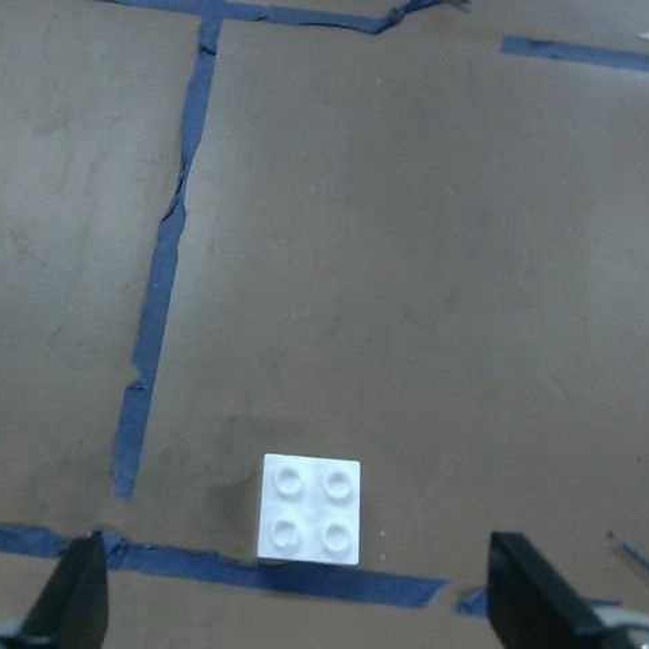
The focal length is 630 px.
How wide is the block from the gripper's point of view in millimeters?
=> 31mm
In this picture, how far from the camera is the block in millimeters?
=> 199mm
